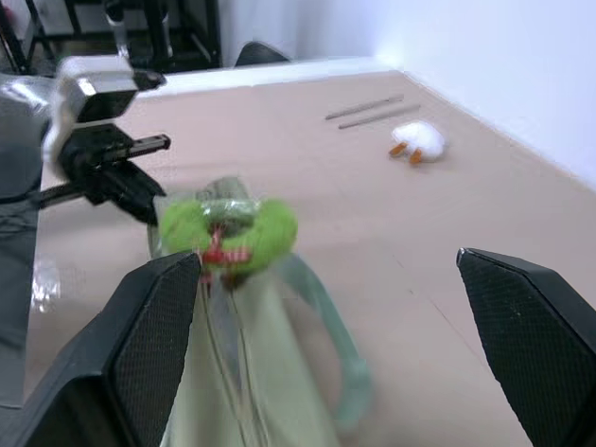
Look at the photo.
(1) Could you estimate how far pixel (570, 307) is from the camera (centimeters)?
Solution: Pixel (570, 307) sits about 6.7 cm away.
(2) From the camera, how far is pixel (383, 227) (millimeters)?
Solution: 472 mm, roughly.
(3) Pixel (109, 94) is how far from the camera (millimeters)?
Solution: 259 mm, roughly.
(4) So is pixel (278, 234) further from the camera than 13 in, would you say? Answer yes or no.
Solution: no
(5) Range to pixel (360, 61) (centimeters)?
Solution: Close to 96.1 cm.
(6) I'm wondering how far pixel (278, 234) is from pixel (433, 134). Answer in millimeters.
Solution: About 474 mm apart.
